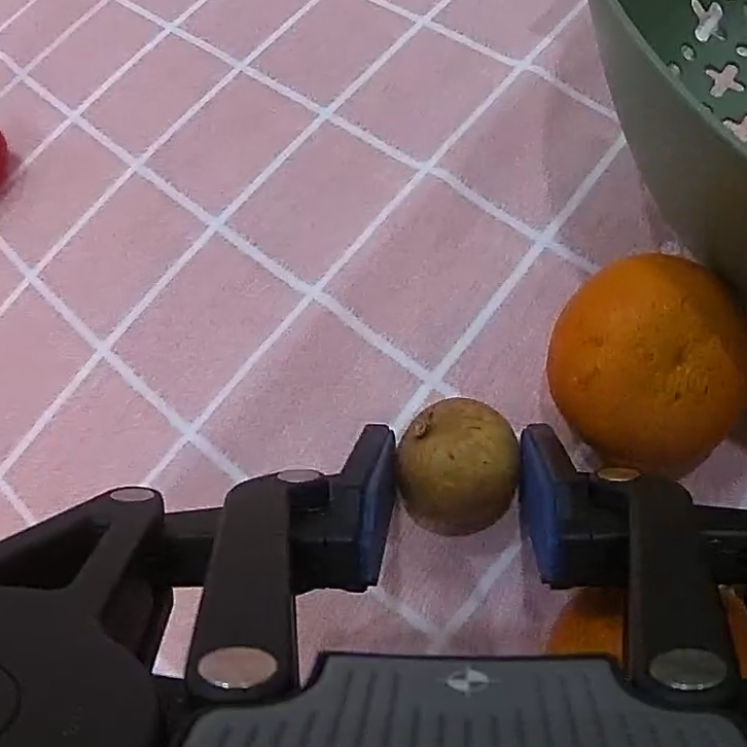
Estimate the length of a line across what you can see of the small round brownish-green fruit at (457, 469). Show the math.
Actual span ~ 2.8 cm
Opposite edges: (457, 397), (457, 536)
Apparent span = 536 - 397 = 139 px
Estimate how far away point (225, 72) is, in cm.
23.6
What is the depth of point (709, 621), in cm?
6.7
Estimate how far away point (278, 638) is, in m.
0.066
